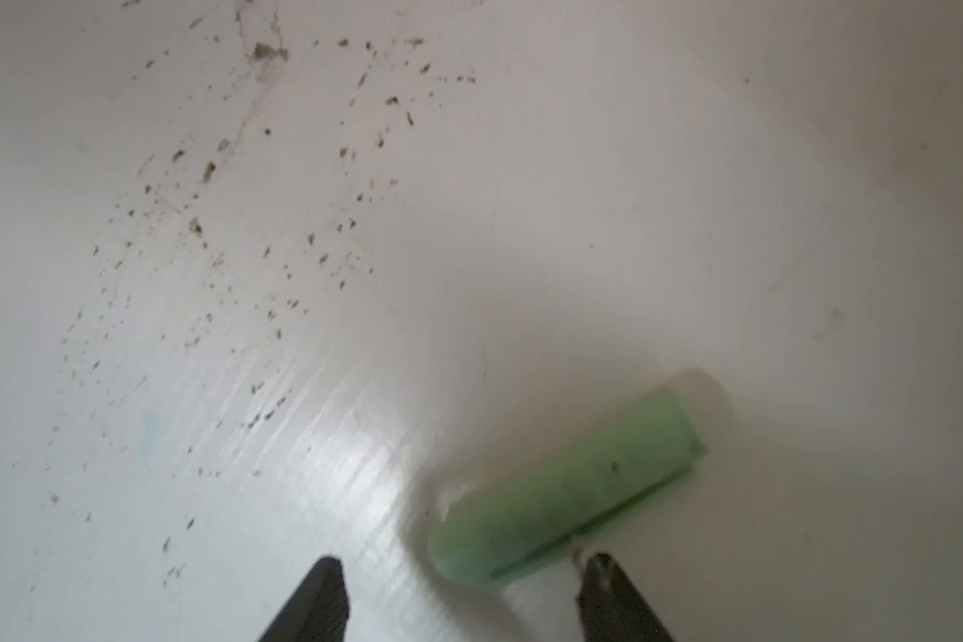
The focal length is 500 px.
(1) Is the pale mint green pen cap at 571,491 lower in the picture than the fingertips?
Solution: No
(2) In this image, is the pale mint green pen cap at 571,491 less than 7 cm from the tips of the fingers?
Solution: Yes
